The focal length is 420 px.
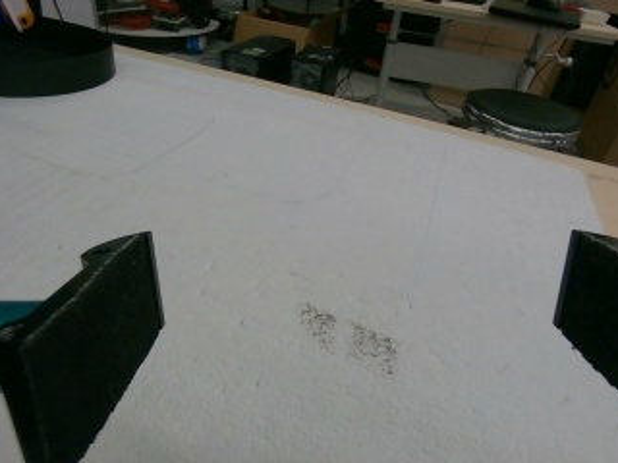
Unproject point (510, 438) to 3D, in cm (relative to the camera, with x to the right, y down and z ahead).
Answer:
(8.1, 8.3, 16.7)

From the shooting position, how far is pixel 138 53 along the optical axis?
52.7 cm

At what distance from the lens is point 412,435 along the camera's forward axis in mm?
163

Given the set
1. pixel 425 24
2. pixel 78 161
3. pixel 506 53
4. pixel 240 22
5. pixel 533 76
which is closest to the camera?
pixel 78 161

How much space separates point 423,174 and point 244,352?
223mm

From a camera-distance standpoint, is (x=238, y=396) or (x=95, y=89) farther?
(x=95, y=89)

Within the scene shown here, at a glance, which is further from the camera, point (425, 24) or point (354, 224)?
point (425, 24)

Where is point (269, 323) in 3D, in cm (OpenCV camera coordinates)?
(-1.9, 4.4, 20.1)

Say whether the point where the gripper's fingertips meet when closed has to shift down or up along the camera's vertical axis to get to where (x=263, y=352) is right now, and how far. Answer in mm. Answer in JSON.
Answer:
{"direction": "down", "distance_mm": 47}

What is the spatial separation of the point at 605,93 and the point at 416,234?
2.365 metres

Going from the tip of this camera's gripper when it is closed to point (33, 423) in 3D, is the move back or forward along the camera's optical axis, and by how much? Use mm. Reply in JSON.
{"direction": "back", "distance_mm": 56}

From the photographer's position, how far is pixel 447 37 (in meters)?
2.293

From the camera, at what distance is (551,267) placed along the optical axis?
0.262m

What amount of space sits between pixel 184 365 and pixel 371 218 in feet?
0.511

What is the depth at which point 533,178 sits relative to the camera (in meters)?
0.361

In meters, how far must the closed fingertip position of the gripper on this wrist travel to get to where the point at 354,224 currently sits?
0.164

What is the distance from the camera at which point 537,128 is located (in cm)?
107.6

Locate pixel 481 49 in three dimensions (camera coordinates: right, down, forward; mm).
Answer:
(910, -961, 2190)

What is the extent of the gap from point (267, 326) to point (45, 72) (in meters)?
0.335

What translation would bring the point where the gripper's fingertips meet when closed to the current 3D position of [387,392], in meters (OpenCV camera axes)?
(0.023, 0.062, 0.065)

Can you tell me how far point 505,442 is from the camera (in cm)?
16.5

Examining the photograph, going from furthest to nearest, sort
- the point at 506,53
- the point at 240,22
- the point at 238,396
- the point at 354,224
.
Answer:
the point at 240,22, the point at 506,53, the point at 354,224, the point at 238,396

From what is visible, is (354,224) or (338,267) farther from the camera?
(354,224)

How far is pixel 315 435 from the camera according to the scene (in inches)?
6.27

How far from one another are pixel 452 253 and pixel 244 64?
1592 millimetres

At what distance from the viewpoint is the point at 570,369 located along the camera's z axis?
198 mm

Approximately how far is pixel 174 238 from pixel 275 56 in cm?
167.6
